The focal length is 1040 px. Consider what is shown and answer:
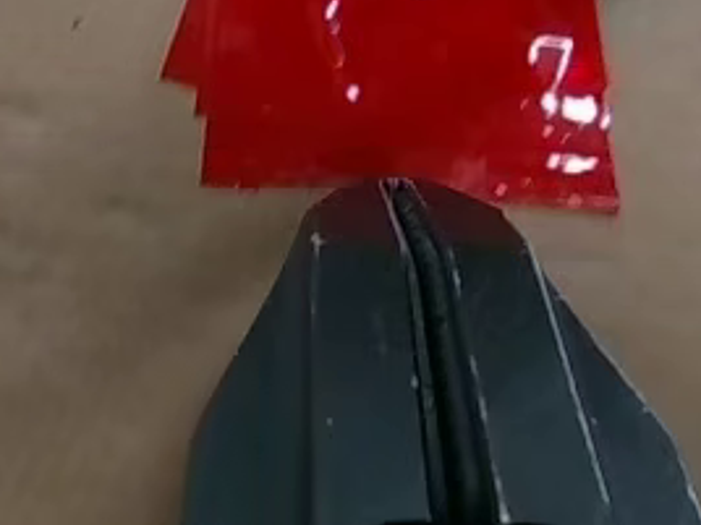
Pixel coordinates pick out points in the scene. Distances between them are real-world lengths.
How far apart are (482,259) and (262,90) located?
4.1 cm

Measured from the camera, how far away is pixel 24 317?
0.095 m

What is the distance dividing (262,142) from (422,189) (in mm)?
22

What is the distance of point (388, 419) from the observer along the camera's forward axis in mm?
62

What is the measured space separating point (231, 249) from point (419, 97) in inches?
1.06

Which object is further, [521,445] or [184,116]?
[184,116]

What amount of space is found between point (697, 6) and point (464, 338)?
0.071m

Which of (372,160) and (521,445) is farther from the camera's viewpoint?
(372,160)

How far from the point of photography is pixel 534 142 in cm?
10.9

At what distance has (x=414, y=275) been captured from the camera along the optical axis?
0.250 feet

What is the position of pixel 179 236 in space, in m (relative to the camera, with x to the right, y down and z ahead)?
(-0.017, -0.003, 0.100)

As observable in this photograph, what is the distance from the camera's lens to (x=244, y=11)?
11.3 centimetres

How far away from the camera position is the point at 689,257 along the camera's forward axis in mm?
104

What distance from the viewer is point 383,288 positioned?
73 millimetres

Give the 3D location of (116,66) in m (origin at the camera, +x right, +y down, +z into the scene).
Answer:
(-0.025, -0.021, 0.109)

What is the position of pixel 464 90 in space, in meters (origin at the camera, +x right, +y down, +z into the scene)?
(0.012, -0.019, 0.111)

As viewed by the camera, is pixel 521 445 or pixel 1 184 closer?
pixel 521 445

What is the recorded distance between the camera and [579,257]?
0.339 ft

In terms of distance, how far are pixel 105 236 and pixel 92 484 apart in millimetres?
24

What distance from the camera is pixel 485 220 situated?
0.086 meters
